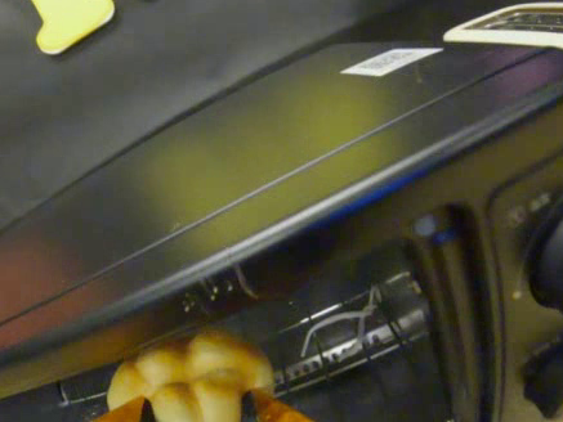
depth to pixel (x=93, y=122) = 44.6 cm
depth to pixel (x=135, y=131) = 45.7 cm
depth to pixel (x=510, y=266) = 8.1 cm
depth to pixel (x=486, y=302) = 8.7 cm
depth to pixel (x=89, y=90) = 43.6 cm
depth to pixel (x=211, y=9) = 43.8 cm
